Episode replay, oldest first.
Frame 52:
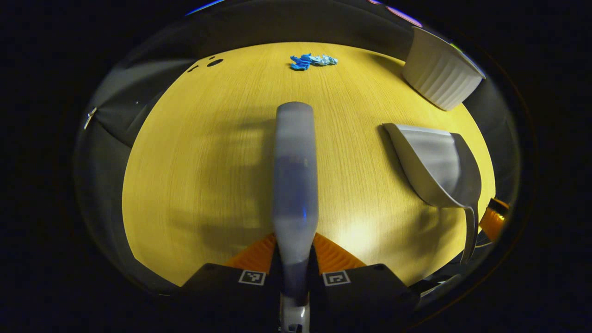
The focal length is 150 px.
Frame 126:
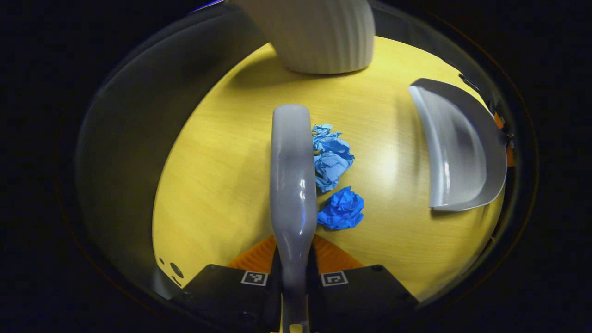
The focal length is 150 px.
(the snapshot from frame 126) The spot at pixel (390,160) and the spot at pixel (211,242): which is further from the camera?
The spot at pixel (211,242)
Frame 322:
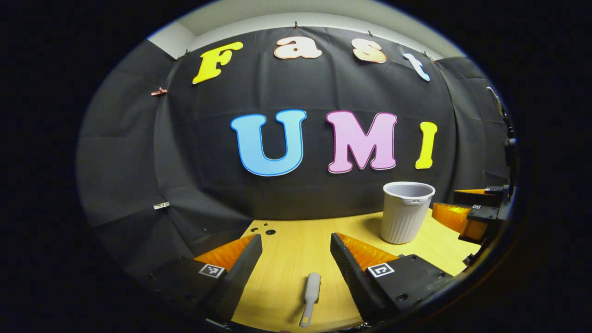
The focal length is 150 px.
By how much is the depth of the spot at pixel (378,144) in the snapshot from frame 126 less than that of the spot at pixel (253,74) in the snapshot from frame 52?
3.8 inches
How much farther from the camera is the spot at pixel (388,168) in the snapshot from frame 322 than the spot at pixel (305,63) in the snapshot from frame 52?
18.1 inches
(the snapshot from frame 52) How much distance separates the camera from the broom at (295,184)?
4.3 inches
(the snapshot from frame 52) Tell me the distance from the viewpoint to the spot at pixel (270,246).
4.3 inches
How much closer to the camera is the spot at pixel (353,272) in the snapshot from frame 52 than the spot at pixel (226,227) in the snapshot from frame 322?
29.9 inches
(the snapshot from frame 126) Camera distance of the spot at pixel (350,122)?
6.1 inches
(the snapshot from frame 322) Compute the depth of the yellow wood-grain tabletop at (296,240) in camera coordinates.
25.5 inches
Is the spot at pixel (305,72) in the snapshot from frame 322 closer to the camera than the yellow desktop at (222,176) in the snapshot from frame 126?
No
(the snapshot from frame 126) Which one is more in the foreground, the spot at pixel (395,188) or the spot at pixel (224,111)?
The spot at pixel (395,188)
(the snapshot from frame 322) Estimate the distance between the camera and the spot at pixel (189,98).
25.2 inches
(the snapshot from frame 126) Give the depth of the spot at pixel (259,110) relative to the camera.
7.4 inches
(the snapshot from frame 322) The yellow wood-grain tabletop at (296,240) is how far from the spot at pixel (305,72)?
37.1 inches
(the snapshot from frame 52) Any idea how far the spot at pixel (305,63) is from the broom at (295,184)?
11.3 inches
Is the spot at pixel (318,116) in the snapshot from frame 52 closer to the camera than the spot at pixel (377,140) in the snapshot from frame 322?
Yes
